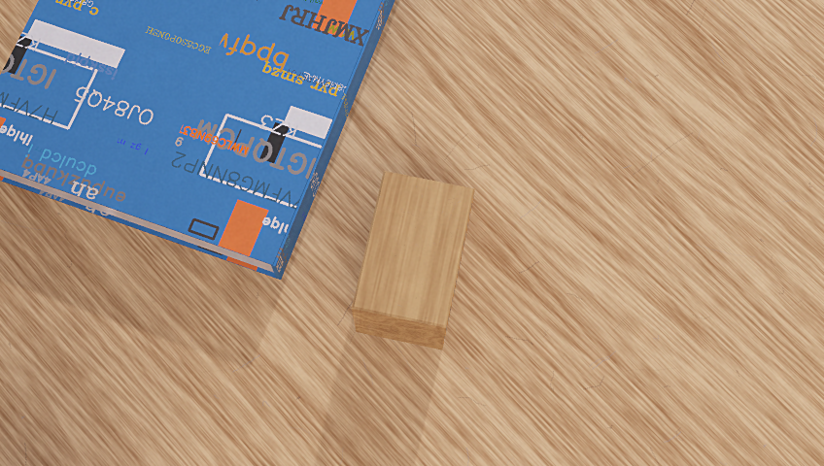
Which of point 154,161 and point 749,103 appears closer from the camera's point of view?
point 154,161

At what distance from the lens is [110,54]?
1.648 ft

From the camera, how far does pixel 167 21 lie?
0.507 meters

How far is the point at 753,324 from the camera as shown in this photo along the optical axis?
0.492m

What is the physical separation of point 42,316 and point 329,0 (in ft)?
0.630

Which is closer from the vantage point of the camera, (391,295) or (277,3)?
(391,295)

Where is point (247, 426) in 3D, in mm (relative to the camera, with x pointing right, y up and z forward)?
(-71, -83, 478)

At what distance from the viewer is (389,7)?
529 millimetres

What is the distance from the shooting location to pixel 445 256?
0.452 m

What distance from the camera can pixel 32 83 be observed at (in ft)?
1.633

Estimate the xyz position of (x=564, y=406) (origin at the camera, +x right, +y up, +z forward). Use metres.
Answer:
(0.066, -0.075, 0.481)

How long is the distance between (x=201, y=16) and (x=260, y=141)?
68 millimetres

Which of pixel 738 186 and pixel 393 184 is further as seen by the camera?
pixel 738 186

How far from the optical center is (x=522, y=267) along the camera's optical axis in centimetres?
49.9

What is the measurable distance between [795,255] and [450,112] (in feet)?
0.557

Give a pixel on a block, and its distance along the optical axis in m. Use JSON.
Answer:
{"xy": [412, 259], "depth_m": 0.452}

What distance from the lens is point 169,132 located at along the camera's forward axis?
1.612ft

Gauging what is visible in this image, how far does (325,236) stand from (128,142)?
9.6 cm
